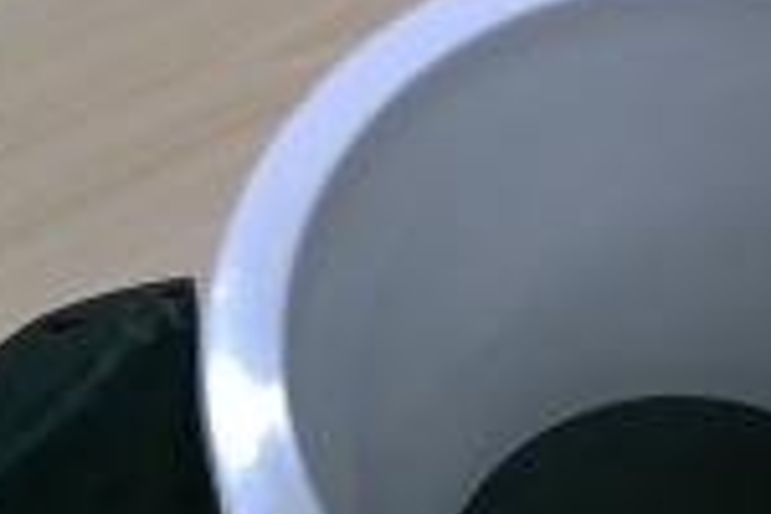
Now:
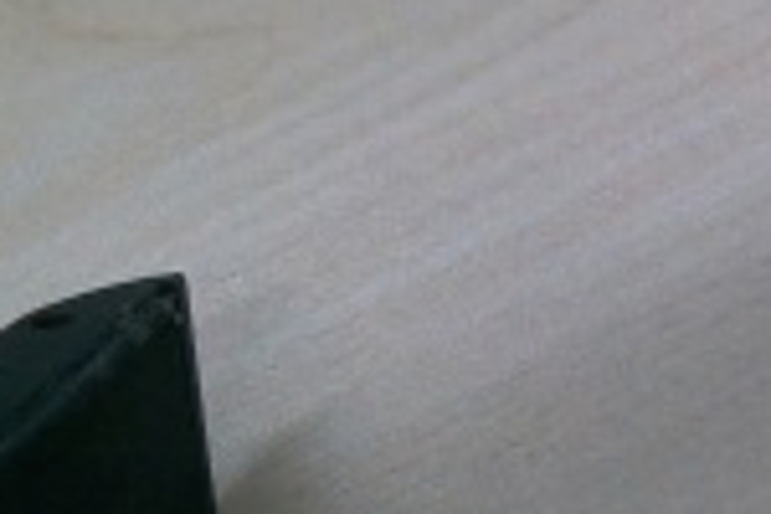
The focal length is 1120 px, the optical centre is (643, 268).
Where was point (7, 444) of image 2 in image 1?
on the gripper
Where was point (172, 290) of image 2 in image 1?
on the gripper
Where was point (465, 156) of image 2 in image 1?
out of view
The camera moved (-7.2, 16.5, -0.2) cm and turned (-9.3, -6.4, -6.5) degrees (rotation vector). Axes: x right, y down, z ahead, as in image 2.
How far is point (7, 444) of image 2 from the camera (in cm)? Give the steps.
Same point in image 1: it moves with the camera, so can't triangulate
Depth ≈ 6.2 cm
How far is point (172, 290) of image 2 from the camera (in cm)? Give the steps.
Same point in image 1: it moves with the camera, so can't triangulate
Depth ≈ 8.1 cm
